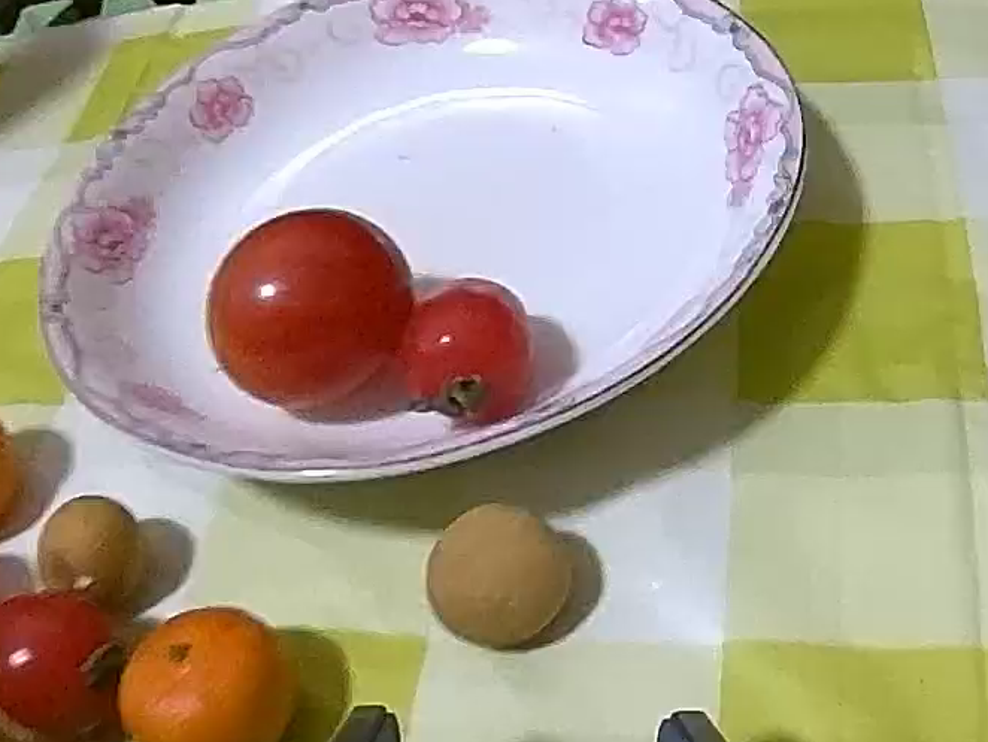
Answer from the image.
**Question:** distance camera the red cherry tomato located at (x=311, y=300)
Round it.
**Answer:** Roughly 21 cm from the viewpoint.

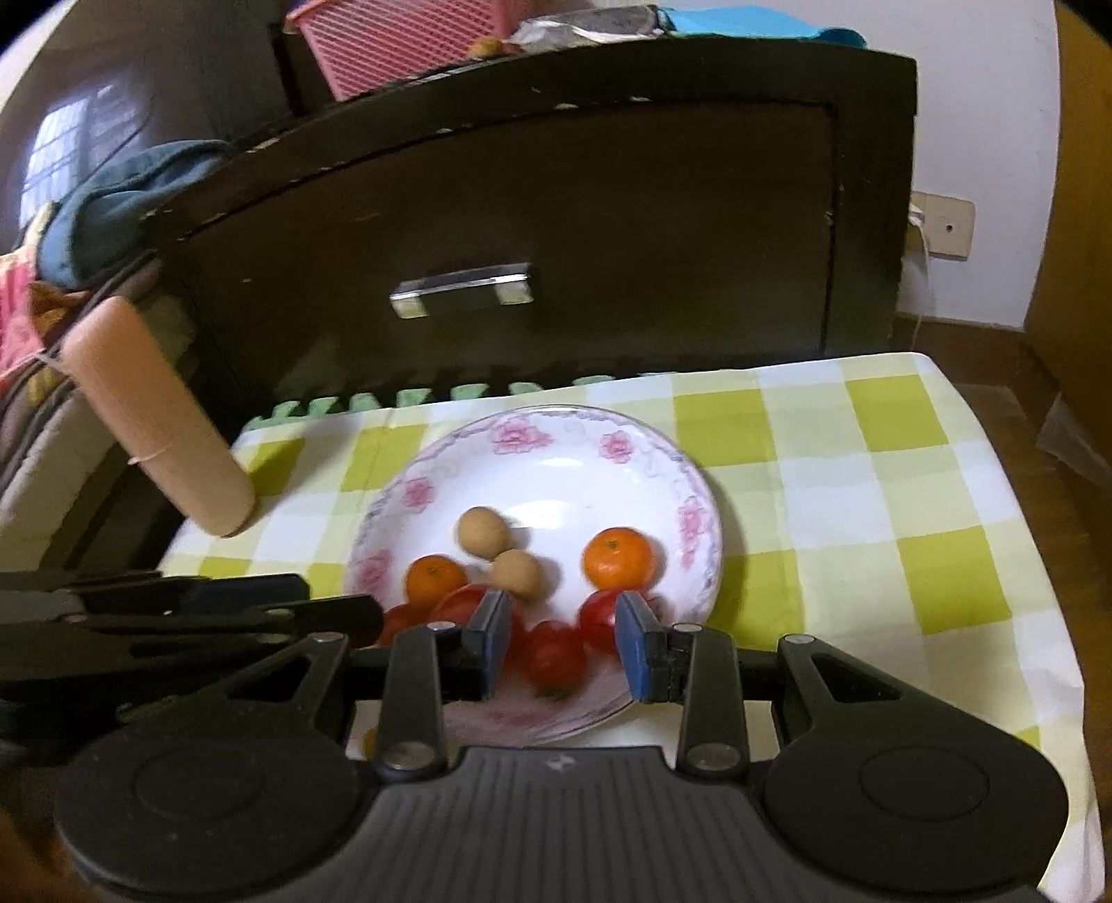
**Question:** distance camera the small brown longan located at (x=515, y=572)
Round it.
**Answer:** Roughly 23 cm from the viewpoint.

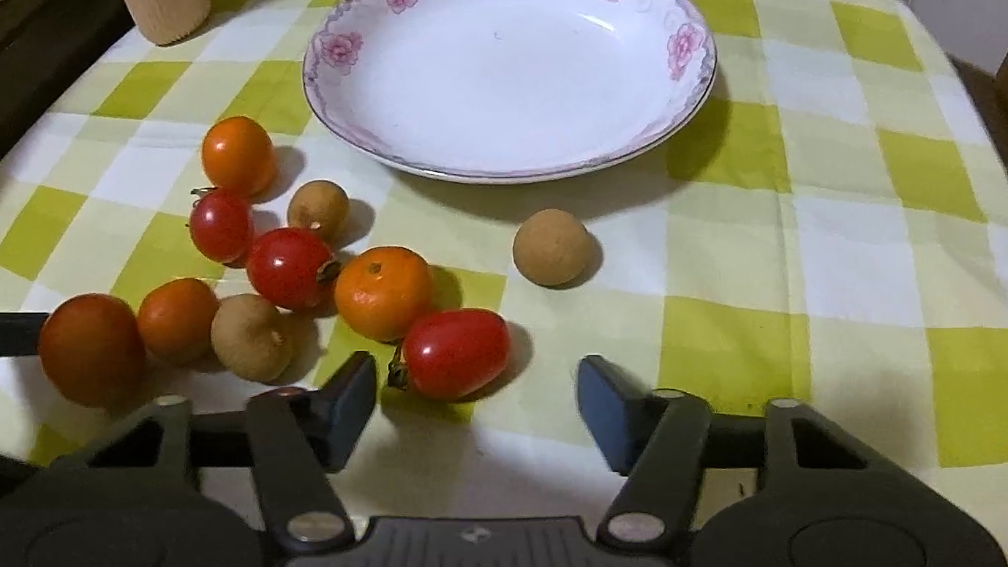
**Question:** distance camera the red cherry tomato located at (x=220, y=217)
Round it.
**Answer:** Roughly 19 cm from the viewpoint.

